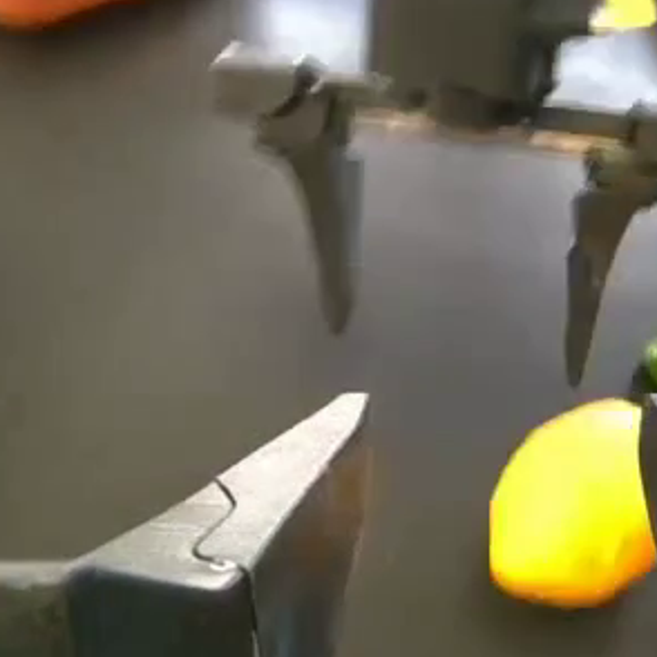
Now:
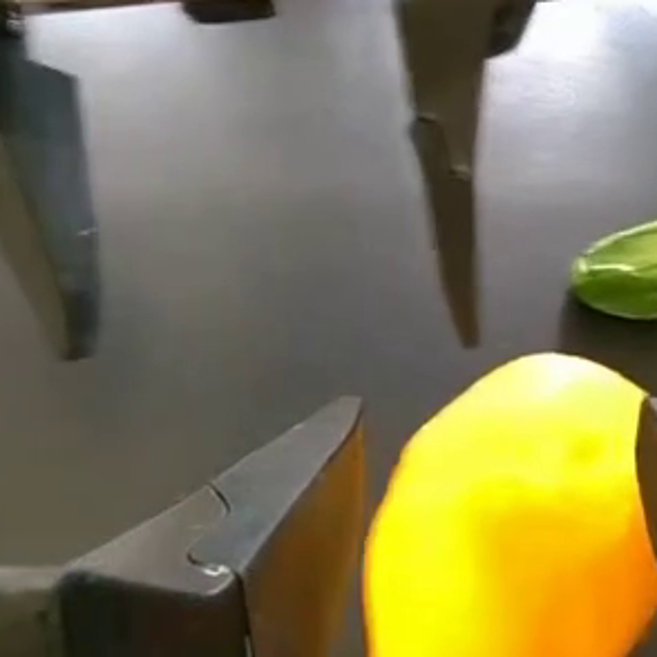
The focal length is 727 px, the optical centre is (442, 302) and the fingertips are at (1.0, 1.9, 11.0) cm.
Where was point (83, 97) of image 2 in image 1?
[364, 179]
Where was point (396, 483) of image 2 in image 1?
[509, 468]
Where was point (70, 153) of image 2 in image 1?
[355, 216]
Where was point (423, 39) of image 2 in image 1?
[590, 212]
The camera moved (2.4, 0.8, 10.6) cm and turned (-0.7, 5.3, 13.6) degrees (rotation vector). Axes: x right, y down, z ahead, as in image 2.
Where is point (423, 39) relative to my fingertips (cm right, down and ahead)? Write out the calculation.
In image 1: (590, 212)
Lens distortion: small
With the camera's turn undone = (590, 212) rotated by (0.7, -5.3, -13.6) degrees = (496, 180)
Disparity in y = 180 - 39 = 141 px
Pixels from centre = 180 - 302 = -122 px
Depth = (focal length * move down - pixels from centre * move ahead) / disparity = (727 * 0.8 - (-122) * 10.6) / 141 = (581.6 - (-1293.2)) / 141 = 1874.8 / 141 = 13.3 cm
Right of the camera = (x - centre x) * depth / focal length = (423 - 442) * 13.3 / 727 = -0.3 cm
Down from the camera = (y - centre y) * depth / focal length = (39 - 302) * 13.3 / 727 = -4.8 cm
Offset = (right, down, depth) - fingertips = (-0.3, -4.8, 13.3) - (1.0, 1.9, 11.0) = (-1.3, -6.7, 2.3) cm
Would the fingertips close on that exact spot? no
